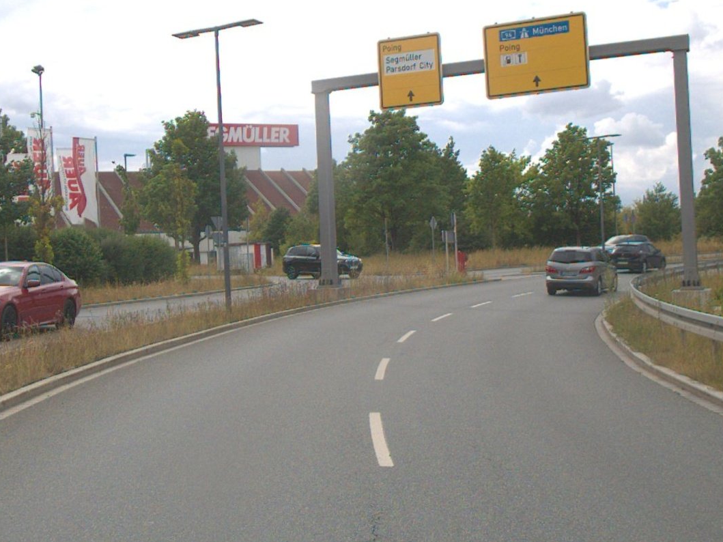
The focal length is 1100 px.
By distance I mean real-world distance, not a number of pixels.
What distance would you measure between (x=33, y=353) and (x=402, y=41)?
2240cm

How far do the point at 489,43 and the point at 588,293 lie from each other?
9716 millimetres

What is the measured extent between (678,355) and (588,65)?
18131 millimetres

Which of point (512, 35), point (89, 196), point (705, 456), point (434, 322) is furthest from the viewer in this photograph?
point (89, 196)

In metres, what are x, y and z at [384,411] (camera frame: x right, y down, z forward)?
(0.22, 1.35, 11.26)

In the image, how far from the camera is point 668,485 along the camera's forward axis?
7912 mm

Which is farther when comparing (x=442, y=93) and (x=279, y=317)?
(x=442, y=93)

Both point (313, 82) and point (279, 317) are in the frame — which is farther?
point (313, 82)

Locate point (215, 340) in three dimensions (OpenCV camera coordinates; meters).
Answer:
(-2.65, 1.21, 19.87)

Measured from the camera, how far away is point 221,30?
2695 cm

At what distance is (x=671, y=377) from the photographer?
598 inches

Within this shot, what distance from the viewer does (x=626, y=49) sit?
1272 inches

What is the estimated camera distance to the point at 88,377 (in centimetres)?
1383

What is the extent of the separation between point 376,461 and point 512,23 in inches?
1037

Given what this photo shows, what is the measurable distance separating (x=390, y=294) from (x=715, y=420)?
26.1 m

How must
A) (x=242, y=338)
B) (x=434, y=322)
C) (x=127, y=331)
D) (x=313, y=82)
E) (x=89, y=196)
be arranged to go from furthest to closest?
(x=89, y=196) → (x=313, y=82) → (x=434, y=322) → (x=242, y=338) → (x=127, y=331)

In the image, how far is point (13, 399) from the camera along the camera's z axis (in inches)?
435

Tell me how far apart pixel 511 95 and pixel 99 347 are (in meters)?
19.4

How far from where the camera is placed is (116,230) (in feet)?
166

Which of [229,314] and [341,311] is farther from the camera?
[341,311]

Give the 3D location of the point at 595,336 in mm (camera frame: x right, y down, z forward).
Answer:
(4504, 1212, 21889)

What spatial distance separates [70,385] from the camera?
43.1ft

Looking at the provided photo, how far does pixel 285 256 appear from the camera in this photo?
2671 inches
